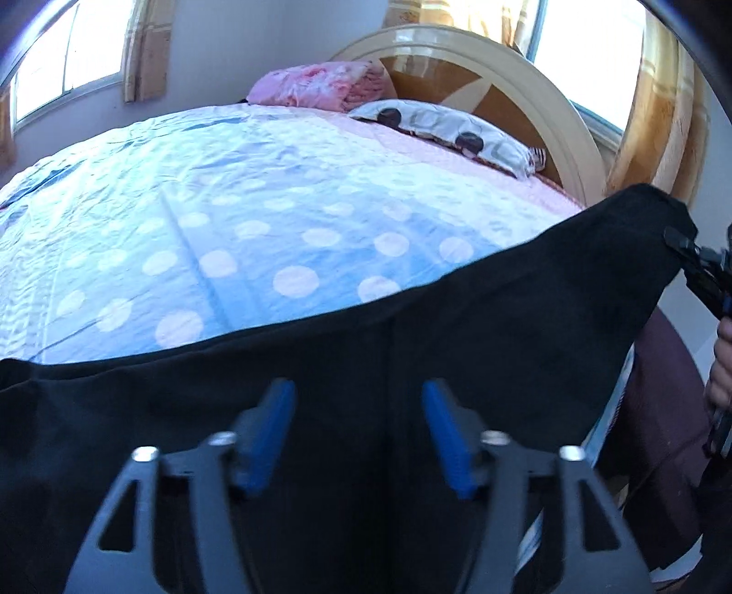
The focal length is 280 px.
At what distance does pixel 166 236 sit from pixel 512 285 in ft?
0.981

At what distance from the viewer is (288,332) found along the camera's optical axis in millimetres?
144

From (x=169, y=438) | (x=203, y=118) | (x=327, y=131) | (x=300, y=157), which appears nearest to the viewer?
(x=169, y=438)

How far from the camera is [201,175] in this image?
0.301 metres

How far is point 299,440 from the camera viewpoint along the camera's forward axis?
0.114 meters

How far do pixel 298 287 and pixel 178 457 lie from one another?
142 mm

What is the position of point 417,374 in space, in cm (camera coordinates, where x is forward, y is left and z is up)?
(14.7, -3.2, -3.4)

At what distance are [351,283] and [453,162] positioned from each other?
535 mm

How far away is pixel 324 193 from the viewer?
304 millimetres

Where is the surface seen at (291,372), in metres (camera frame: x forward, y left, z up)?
(0.132, 0.032, -0.029)

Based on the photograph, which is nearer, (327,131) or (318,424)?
(318,424)

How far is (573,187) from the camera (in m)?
0.681

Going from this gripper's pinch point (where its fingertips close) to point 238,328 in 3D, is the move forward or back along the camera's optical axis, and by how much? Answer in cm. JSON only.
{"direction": "forward", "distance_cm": 2.7}

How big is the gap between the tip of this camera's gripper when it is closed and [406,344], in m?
0.041

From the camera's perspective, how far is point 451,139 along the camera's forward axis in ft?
2.153

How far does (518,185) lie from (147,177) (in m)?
0.700

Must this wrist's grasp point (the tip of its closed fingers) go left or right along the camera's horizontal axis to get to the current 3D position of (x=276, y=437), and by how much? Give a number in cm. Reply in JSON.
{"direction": "left", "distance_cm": 2.6}

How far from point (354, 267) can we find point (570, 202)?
73.5cm

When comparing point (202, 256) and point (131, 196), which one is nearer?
point (202, 256)

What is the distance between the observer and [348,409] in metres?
0.128

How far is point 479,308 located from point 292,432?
144mm

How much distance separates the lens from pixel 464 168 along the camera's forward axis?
0.525 metres

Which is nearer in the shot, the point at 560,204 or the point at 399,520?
the point at 399,520

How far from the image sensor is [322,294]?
190 mm

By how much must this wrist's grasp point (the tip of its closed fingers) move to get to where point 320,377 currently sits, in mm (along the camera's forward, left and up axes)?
(3, 18, 3)

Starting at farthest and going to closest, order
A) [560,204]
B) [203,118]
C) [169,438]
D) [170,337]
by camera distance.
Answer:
1. [203,118]
2. [560,204]
3. [170,337]
4. [169,438]

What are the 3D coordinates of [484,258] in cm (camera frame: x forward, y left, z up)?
(21.2, -10.5, 4.5)
